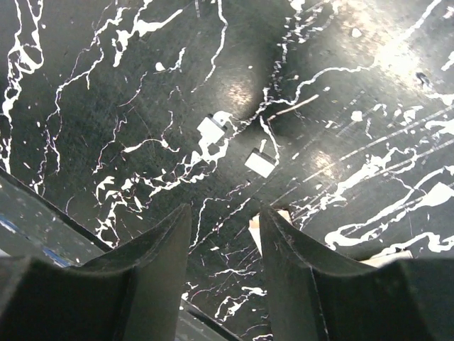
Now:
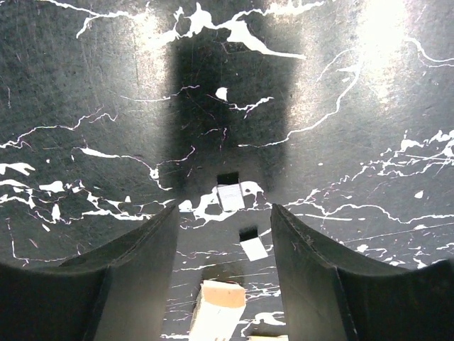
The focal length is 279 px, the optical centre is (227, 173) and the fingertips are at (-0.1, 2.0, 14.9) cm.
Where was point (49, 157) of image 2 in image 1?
[115, 165]
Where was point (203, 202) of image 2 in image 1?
[202, 147]
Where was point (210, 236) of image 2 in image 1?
[228, 173]
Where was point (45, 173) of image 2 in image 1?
[119, 177]
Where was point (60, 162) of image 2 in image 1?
[120, 165]
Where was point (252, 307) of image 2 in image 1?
[314, 231]
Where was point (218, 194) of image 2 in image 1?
[206, 134]
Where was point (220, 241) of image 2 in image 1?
[237, 173]
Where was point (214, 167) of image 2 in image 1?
[190, 116]
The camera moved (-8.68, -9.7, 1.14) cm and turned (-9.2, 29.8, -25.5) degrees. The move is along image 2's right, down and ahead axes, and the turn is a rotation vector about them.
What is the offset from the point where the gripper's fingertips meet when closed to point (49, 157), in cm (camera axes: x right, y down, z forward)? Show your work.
Same point in image 1: (115, 165)
Lens distortion: small
Without the rotation = (115, 165) rotated by (9.2, -29.8, 25.5) degrees = (-91, -12)
Parallax in y = -12 - 157 = -169 px
Pixels from centre = -12 - 173 = -185 px
Depth = (focal length * move down - pixels from centre * move ahead) / parallax = (279 * (-9.7) - (-185) * 1.14) / (-169) = (-2706.3 - (-210.9)) / (-169) = -2495.4 / (-169) = 14.8 cm
Right of the camera: about -9.6 cm
Down from the camera: about -0.9 cm
Offset = (right, down, depth) - fingertips = (-9.6, -0.9, 14.8) - (-0.1, 2.0, 14.9) = (-9.5, -2.9, -0.1) cm
Is that point where the fingertips would close? no
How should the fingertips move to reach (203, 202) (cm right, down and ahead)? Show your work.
Same point in image 1: (202, 147)
Lens distortion: small
Without the rotation = (202, 147) rotated by (9.2, -29.8, 25.5) degrees = (64, 44)
Parallax in y = 44 - 202 = -158 px
Pixels from centre = 44 - 173 = -129 px
Depth = (focal length * move down - pixels from centre * move ahead) / parallax = (279 * (-9.7) - (-129) * 1.14) / (-158) = (-2706.3 - (-147.06)) / (-158) = -2559.24 / (-158) = 16.2 cm
Right of the camera = (x - centre x) * depth / focal length = (203 - 227) * 16.2 / 279 = -1.4 cm
Down from the camera = (y - centre y) * depth / focal length = (202 - 173) * 16.2 / 279 = 1.7 cm
Offset = (right, down, depth) - fingertips = (-1.4, 1.7, 16.2) - (-0.1, 2.0, 14.9) = (-1.3, -0.3, 1.3) cm
Is that point where the fingertips would close? maybe
